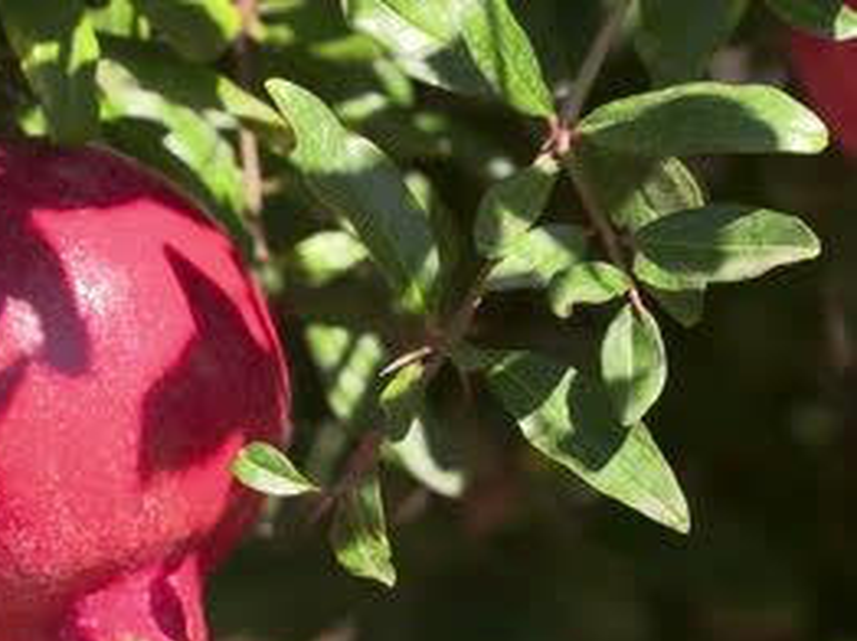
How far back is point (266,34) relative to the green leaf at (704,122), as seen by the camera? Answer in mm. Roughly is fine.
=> 114 mm
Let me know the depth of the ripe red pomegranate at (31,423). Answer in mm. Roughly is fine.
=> 705 mm
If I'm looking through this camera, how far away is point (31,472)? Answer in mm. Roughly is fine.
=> 706 mm
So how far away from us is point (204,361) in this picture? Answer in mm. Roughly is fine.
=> 717 mm
